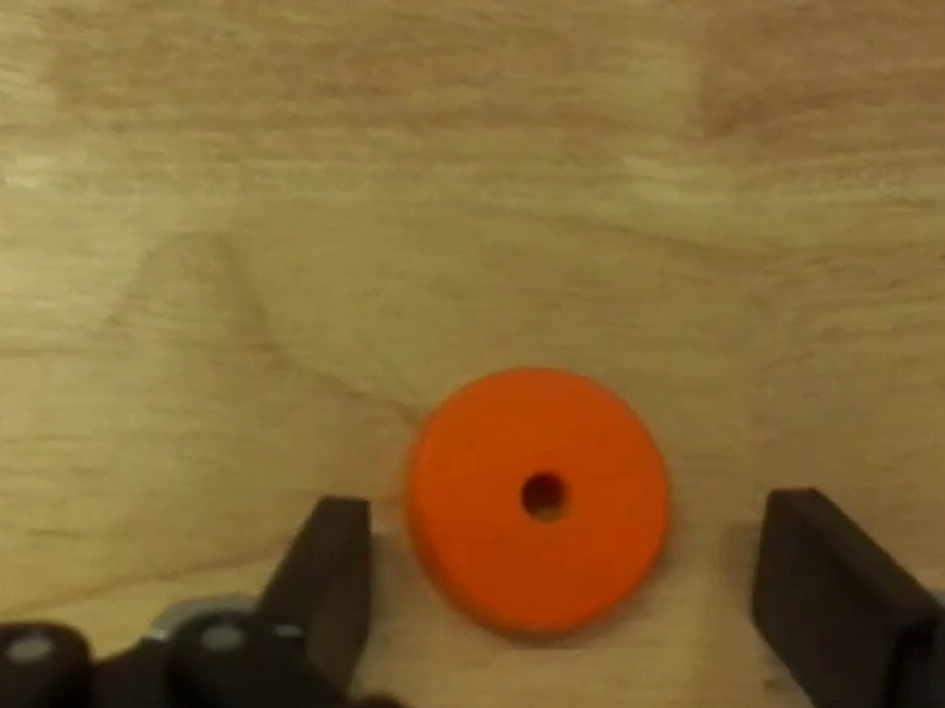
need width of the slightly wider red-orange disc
3.6 centimetres.
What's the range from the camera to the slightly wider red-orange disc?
16.3 centimetres.
